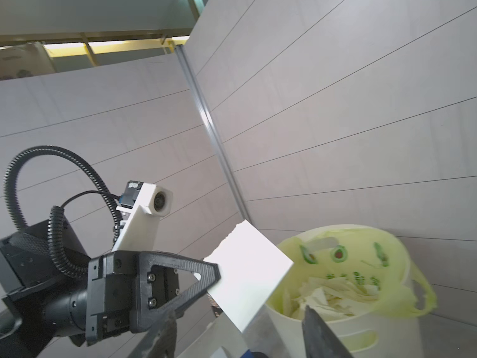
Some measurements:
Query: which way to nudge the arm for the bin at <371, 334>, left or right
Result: The answer is right.
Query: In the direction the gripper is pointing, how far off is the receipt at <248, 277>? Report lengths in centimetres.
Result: Roughly 8 centimetres ahead of the tips.
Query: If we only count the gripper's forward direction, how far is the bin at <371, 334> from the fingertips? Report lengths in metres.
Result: Something like 0.11 metres.
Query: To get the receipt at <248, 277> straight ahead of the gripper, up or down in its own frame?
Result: Go down.
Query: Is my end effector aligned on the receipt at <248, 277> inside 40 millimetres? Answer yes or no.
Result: No.
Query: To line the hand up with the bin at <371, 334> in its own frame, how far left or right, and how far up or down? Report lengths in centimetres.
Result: Move the gripper 17 centimetres to the right and 19 centimetres down.
